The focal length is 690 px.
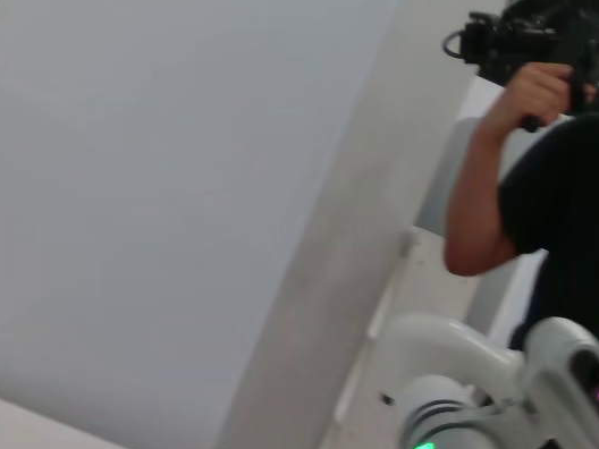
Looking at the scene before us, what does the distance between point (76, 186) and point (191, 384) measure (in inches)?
9.44

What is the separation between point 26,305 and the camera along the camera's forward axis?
0.702 metres

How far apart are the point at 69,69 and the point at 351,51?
0.922 feet

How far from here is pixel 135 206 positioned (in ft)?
2.303

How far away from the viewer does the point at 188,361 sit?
735mm

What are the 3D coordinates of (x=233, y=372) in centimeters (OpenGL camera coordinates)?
(-7.1, -15.9, -74.6)

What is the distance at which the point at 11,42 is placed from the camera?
26.03 inches

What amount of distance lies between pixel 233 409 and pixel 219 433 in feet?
0.111

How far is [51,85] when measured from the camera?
2.207ft

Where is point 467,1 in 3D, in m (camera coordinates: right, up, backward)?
(0.322, 0.428, -1.325)

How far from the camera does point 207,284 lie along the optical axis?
2.380 feet

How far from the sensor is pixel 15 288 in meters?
0.697

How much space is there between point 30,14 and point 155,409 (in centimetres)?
41.9

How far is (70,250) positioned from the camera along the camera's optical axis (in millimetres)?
699

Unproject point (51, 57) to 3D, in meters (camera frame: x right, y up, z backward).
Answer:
(-0.239, 0.162, -0.669)

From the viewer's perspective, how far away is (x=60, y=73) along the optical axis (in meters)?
0.672

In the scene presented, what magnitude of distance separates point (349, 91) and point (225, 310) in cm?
26.6

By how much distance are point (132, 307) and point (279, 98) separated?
0.265 meters
